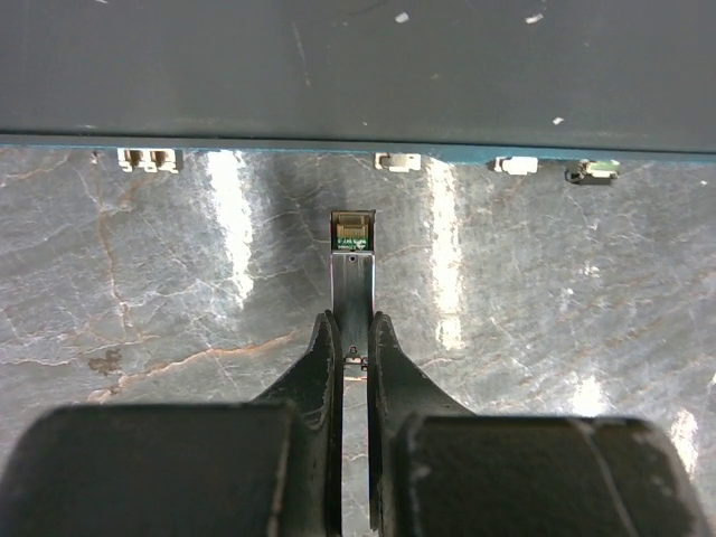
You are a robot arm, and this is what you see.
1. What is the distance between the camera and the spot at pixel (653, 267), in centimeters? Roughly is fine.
About 18 cm from the camera.
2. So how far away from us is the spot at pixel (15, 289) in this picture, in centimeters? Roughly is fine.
Its depth is about 15 cm.
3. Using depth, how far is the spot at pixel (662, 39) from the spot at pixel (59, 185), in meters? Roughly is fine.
0.18 m
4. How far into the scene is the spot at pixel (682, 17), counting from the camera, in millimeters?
I'd estimate 105 mm.
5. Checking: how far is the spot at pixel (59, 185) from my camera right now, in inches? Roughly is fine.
I'd estimate 6 in.
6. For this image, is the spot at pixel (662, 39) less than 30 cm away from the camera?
Yes.
